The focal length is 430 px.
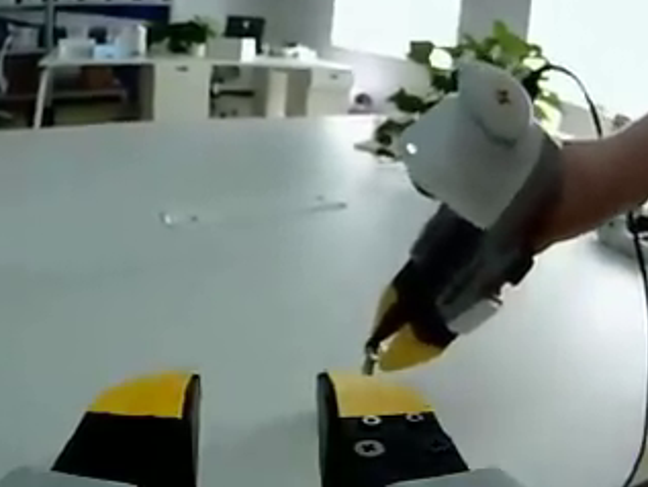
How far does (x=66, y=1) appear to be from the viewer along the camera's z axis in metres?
3.766

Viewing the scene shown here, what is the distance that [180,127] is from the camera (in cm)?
104.7

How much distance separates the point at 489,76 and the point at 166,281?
393 millimetres

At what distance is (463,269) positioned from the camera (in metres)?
0.255

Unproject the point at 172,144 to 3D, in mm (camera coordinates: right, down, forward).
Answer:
(-338, -220, 912)

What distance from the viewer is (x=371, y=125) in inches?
52.97

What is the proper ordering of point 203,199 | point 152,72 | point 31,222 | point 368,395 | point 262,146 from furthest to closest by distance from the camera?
point 152,72 → point 262,146 → point 203,199 → point 31,222 → point 368,395

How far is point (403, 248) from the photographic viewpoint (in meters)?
0.620

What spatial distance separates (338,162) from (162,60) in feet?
7.221

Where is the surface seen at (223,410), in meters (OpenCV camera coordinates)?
(-0.075, 0.135, 0.323)

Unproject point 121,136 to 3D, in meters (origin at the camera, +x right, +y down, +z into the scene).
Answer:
(-0.477, -0.248, 0.922)

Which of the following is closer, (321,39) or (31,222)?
(31,222)

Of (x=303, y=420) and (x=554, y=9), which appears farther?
(x=554, y=9)

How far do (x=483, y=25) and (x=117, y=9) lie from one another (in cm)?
410.6

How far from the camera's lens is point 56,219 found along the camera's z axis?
1.748 feet

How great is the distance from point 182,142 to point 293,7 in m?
4.746

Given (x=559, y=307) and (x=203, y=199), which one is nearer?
(x=559, y=307)

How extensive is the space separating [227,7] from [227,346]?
5590 millimetres

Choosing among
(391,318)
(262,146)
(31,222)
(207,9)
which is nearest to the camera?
(391,318)

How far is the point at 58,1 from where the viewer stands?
12.202 feet

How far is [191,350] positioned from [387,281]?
10.17 inches

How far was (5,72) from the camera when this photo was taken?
3.460 meters

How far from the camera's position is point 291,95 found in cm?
348.2
